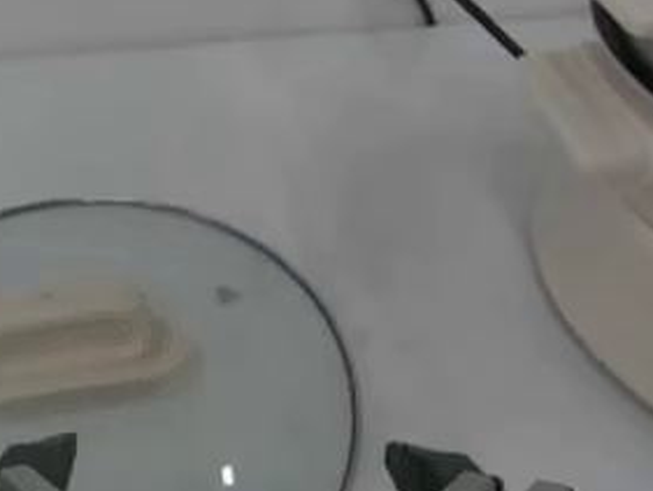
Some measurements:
How far back from the lens is the spot at (x=305, y=61) (mm)? Tell me briefly.
=> In this image, the depth of the spot at (x=305, y=61) is roughly 602 mm.
How far back from the lens is the spot at (x=212, y=29) (mm)? Tell me briefly.
=> In this image, the depth of the spot at (x=212, y=29) is roughly 609 mm.
How far back from the lens is the spot at (x=363, y=68) (mm)? Tell me briefly.
=> In this image, the depth of the spot at (x=363, y=68) is roughly 604 mm.
How far back from the lens is the spot at (x=221, y=285) (mm)? Tell me briefly.
=> In this image, the depth of the spot at (x=221, y=285) is roughly 414 mm.
